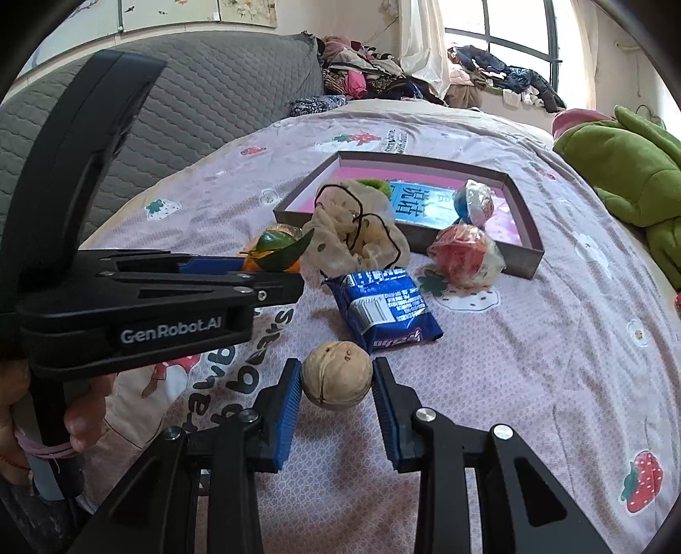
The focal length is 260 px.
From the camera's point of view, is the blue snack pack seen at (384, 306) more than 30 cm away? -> No
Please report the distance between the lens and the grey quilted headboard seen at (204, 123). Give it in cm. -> It's roughly 67.3 cm from the lens.
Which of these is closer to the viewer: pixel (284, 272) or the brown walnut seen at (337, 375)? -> The brown walnut seen at (337, 375) is closer.
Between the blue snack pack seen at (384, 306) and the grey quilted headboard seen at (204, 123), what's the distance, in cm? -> Estimated: 93.7 cm.
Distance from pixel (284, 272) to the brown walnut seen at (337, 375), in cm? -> The distance is about 6.9 cm.
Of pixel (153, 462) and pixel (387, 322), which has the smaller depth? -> Pixel (153, 462).
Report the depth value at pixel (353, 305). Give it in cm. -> I'd say 16.7 cm.
